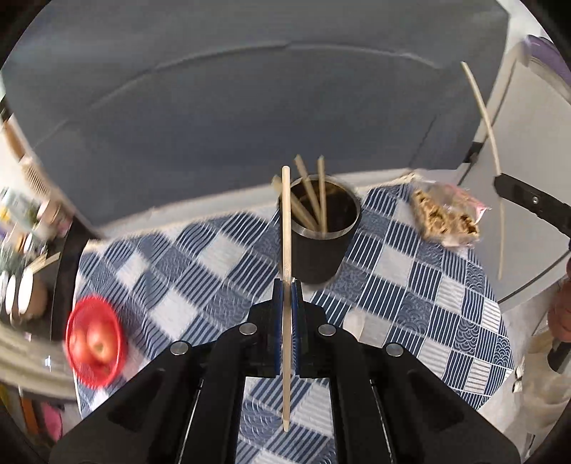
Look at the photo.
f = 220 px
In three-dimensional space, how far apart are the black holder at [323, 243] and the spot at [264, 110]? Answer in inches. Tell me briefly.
About 9.9 inches, straight-line.
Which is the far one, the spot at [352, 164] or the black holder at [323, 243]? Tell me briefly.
the spot at [352, 164]
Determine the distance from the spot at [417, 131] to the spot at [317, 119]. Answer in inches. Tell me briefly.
Best guess: 10.4 inches.
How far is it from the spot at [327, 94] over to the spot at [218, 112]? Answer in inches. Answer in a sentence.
It comes to 7.4 inches.
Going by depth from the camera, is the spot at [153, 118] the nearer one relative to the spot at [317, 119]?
Yep
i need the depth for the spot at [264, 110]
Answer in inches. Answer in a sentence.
Its depth is about 13.2 inches.
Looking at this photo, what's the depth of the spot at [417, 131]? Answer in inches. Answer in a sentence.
The depth is 16.4 inches.
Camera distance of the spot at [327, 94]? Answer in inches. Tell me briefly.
12.8 inches, roughly.
